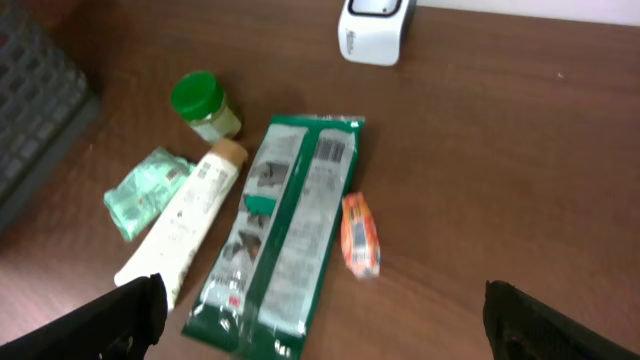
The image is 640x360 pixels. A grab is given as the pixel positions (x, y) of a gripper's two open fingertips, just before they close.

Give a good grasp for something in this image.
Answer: [[335, 241], [385, 235]]

